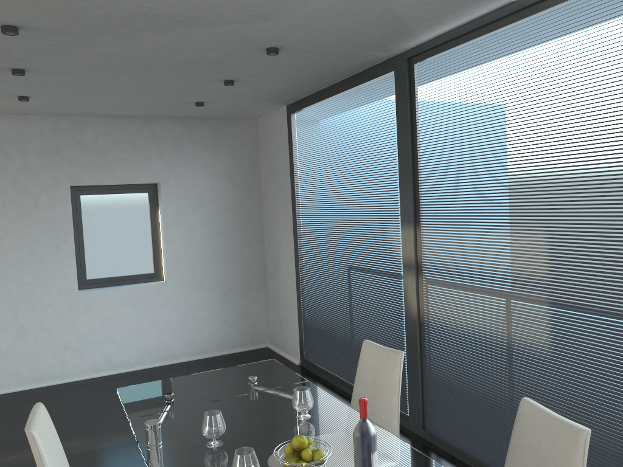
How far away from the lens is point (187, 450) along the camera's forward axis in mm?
2167

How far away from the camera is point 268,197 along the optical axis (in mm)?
6139

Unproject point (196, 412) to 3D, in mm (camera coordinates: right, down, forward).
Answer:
(-549, 853, 2567)

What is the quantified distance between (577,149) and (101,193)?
15.7 ft

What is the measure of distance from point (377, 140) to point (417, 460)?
103 inches

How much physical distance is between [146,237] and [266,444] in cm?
426

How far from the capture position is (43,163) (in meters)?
5.36

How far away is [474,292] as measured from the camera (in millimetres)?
3247

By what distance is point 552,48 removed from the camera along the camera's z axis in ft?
8.75

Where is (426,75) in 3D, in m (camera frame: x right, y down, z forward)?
(0.75, -1.04, 3.55)

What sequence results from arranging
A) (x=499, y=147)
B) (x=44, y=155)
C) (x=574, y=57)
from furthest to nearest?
(x=44, y=155)
(x=499, y=147)
(x=574, y=57)

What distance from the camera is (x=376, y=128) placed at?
409cm

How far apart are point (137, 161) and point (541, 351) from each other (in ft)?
14.6

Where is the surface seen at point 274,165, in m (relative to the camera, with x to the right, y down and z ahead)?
(-0.41, -0.75, 5.92)

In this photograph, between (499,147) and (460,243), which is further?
(460,243)

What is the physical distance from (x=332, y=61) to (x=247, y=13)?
1.16 metres

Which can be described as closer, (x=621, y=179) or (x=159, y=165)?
(x=621, y=179)

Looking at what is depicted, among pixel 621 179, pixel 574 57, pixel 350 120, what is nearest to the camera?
pixel 621 179

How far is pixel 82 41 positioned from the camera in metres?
3.12

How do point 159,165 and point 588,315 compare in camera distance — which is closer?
point 588,315

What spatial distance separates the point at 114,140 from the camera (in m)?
5.64

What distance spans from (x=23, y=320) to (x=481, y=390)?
14.4 feet

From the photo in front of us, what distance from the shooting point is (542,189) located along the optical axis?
9.12 ft
